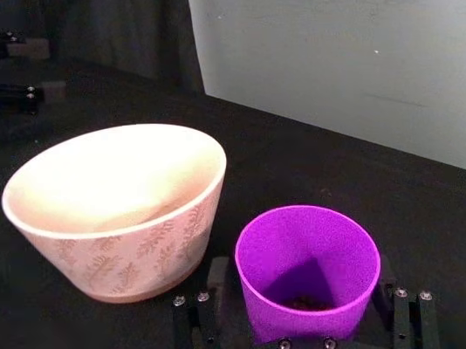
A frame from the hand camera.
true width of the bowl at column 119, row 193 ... 12.9 cm
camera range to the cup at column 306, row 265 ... 16.4 cm
